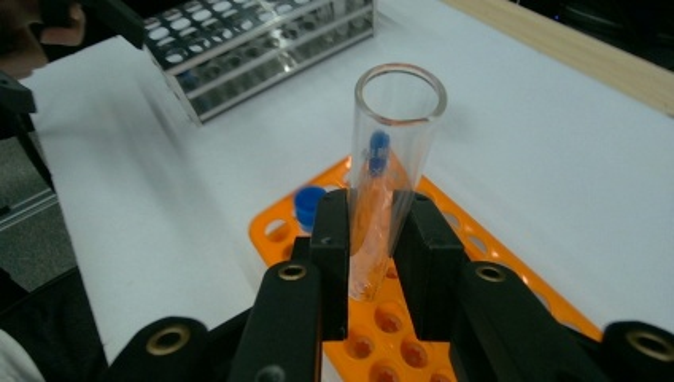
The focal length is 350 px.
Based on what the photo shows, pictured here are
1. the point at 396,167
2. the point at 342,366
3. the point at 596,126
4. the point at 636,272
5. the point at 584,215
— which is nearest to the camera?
the point at 396,167

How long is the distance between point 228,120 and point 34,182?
133.7 centimetres

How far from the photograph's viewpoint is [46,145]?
1.216ft

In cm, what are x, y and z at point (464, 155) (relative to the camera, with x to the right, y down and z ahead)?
(11.8, -3.4, 31.4)

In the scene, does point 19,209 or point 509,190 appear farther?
point 19,209

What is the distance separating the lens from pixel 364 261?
0.315 feet

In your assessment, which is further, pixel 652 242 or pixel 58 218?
pixel 58 218

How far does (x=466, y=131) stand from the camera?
33.0 centimetres

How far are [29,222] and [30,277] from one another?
8.73 inches

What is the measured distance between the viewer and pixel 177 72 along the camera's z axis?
0.312 m

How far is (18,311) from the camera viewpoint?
1.289ft

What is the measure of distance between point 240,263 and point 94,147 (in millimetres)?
226

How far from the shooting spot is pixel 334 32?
0.401 meters

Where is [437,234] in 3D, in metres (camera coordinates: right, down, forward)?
(0.023, 0.009, 0.077)

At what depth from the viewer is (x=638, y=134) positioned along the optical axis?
30.9cm

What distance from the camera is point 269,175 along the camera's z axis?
1.058ft

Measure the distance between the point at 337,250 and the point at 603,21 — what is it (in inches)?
76.49
